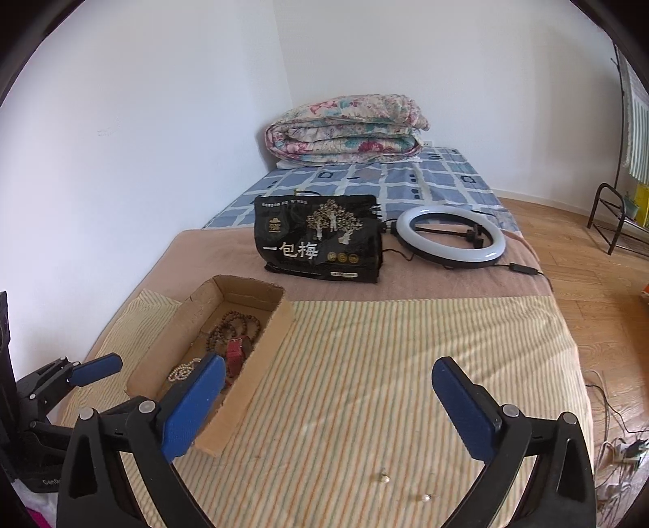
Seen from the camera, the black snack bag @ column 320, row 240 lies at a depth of 17 inches.
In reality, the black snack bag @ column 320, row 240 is 6 inches wide.
